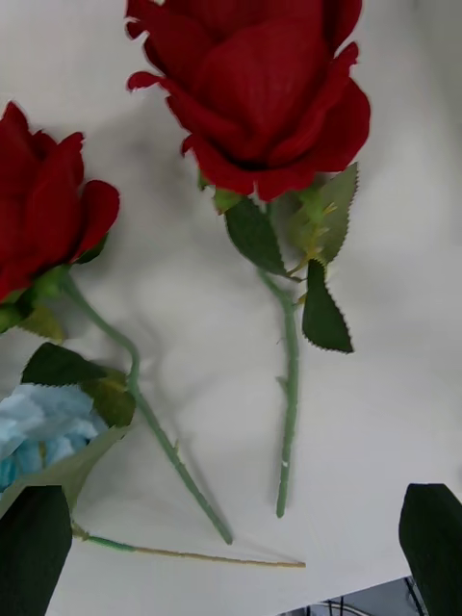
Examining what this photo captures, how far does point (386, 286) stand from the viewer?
0.677 feet

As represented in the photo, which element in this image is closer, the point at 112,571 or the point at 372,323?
the point at 372,323

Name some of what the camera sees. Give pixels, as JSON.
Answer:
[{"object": "blue flower", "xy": [29, 423]}]

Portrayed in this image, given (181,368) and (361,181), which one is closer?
(361,181)

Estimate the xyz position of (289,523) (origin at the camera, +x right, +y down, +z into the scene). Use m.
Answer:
(0.048, 0.164, 0.288)

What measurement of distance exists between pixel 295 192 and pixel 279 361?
99 millimetres

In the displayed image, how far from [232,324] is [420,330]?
0.108 m

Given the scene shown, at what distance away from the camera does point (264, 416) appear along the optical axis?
24.7 cm

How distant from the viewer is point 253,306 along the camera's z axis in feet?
0.709

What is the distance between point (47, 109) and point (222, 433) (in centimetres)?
21.3

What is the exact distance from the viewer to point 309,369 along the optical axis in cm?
23.1

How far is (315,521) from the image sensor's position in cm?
28.5

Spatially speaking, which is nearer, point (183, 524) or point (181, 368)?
point (181, 368)

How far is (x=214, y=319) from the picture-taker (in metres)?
0.221

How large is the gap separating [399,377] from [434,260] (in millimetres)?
74

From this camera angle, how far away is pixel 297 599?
0.327m

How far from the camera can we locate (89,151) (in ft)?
0.614

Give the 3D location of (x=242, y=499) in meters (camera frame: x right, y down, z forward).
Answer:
(0.012, 0.141, 0.280)
